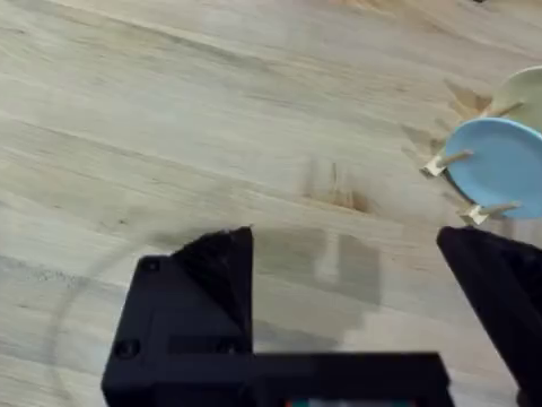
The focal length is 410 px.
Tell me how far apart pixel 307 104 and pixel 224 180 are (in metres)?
0.126

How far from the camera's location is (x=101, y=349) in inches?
15.87

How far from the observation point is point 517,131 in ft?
1.184

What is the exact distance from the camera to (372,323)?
43.4 cm

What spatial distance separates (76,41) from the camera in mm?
442

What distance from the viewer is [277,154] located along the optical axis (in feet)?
1.469

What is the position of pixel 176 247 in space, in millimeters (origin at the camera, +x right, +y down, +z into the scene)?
(-98, 45, 423)

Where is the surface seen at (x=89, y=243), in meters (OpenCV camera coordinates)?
(-0.187, 0.041, 0.416)

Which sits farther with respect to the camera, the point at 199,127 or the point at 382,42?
the point at 382,42

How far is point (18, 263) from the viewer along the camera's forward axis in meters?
0.406

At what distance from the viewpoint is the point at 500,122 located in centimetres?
36.6

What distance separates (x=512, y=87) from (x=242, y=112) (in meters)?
0.272

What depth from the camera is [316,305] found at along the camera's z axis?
0.430 metres

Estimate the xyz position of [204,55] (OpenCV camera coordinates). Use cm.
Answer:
(-7.3, -16.3, 45.4)

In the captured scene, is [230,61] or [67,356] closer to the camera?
[67,356]

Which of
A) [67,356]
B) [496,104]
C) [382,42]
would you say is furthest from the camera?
[382,42]

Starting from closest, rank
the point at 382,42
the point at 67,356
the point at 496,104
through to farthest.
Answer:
the point at 67,356 → the point at 496,104 → the point at 382,42

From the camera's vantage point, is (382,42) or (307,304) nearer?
(307,304)

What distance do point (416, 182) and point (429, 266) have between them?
91mm

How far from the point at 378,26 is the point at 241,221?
0.273 meters

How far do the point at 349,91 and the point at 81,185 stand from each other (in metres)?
0.308

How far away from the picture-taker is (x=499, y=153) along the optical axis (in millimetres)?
392

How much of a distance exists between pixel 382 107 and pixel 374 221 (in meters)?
0.127
